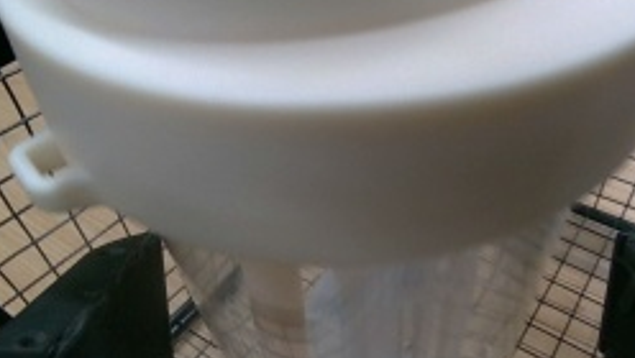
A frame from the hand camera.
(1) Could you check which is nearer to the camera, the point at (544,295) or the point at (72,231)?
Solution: the point at (544,295)
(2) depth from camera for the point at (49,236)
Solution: 27.5 cm
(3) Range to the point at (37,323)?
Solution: 6.6 cm
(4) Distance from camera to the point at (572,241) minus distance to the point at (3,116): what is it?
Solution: -11.0 cm
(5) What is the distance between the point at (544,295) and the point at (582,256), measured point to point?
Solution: 3.1 cm
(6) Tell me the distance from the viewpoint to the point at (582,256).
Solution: 24.5 cm
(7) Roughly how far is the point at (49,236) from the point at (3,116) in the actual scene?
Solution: 12.9 cm
